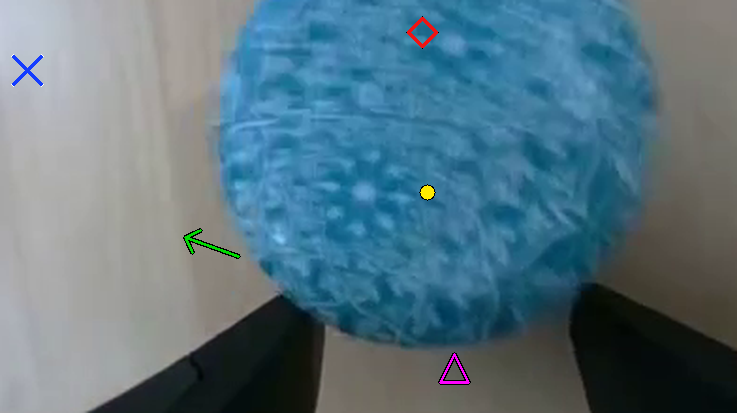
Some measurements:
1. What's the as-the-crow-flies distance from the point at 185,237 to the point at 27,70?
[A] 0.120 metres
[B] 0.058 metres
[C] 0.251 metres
[B] 0.058 metres
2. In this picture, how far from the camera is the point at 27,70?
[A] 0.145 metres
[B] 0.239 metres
[A] 0.145 metres
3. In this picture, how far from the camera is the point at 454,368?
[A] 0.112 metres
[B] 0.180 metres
[A] 0.112 metres
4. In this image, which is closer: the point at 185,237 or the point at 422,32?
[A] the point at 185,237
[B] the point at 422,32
[B] the point at 422,32
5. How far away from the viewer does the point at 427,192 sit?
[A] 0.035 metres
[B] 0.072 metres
[B] 0.072 metres
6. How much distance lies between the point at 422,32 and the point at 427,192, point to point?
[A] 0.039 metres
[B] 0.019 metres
[B] 0.019 metres
